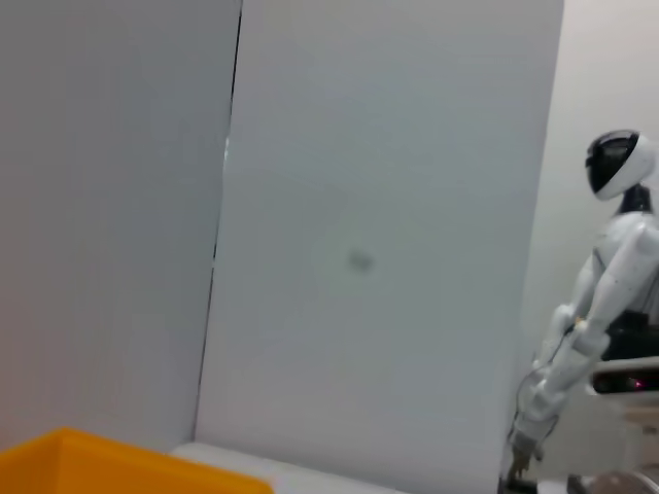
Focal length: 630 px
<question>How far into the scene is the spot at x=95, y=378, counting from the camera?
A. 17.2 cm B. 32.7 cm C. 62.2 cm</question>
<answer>C</answer>
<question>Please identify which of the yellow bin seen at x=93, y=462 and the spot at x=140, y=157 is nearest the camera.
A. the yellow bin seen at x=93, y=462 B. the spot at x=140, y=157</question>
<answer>A</answer>
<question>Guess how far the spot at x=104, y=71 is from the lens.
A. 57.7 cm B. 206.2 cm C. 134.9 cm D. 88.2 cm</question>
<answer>A</answer>
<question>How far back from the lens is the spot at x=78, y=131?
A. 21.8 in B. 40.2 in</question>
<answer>A</answer>
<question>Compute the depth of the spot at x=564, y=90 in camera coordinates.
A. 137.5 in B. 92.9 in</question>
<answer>B</answer>
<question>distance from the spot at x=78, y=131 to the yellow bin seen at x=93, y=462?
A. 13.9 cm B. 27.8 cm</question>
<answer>B</answer>
